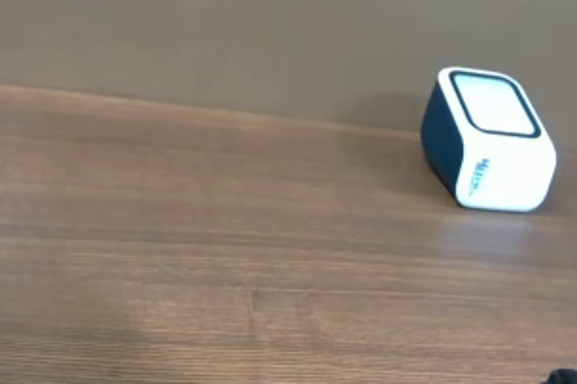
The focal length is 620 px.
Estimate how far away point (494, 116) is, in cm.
54.2
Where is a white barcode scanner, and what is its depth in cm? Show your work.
Pixel: (489, 148)
Endpoints: (420, 132), (554, 148)
Span in the image = √((554 − 420)² + (148 − 132)²) = 135 px
Actual span ≈ 12.1 cm
Distance from the camera = focal length × actual span ÷ span in the image = 620 × 12.1 ÷ 135 = 55.6 cm
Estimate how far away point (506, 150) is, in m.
0.516
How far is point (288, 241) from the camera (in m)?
0.450
